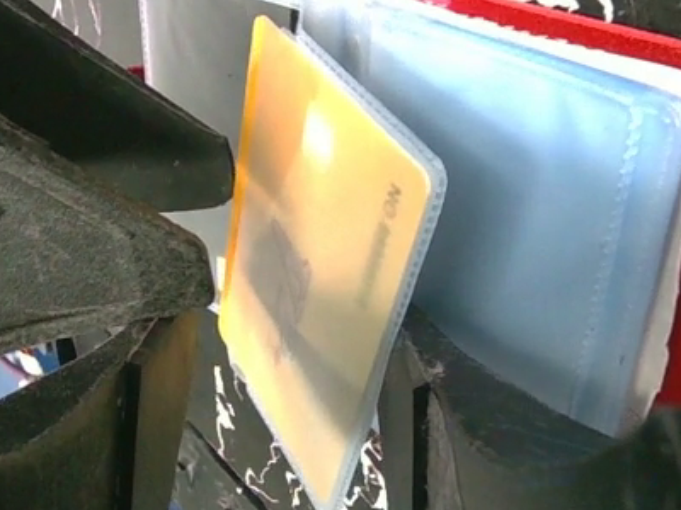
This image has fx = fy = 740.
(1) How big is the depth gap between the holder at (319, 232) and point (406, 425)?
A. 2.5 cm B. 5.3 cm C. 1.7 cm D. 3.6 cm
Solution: D
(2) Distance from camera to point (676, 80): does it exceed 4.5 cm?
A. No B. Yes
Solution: B
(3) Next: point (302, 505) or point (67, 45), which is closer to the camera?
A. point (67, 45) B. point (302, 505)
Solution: A
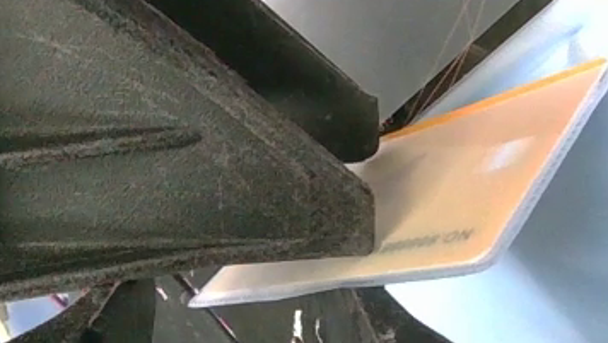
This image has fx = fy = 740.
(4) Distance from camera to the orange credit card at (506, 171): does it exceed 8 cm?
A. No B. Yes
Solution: B
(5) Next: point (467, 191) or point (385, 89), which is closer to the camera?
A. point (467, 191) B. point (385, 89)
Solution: A
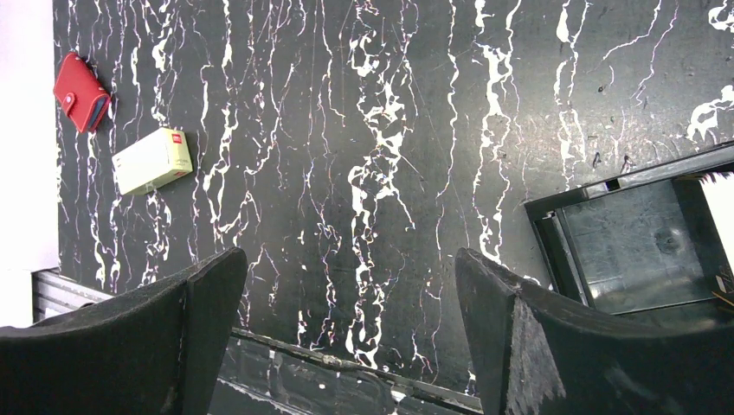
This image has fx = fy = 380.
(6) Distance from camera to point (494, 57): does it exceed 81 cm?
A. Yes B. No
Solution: B
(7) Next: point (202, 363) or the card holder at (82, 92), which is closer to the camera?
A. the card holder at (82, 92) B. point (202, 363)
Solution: B
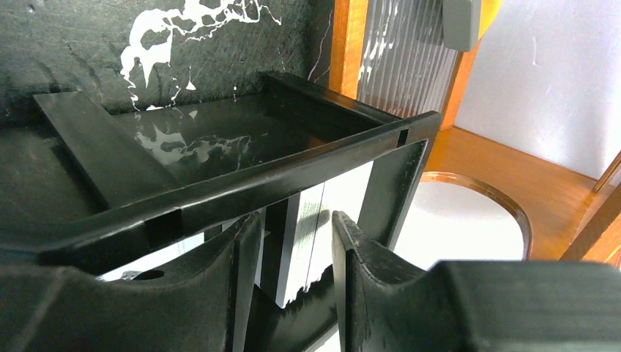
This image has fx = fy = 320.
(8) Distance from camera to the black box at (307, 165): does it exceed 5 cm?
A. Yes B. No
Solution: A
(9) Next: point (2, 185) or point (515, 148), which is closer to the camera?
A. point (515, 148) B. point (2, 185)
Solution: B
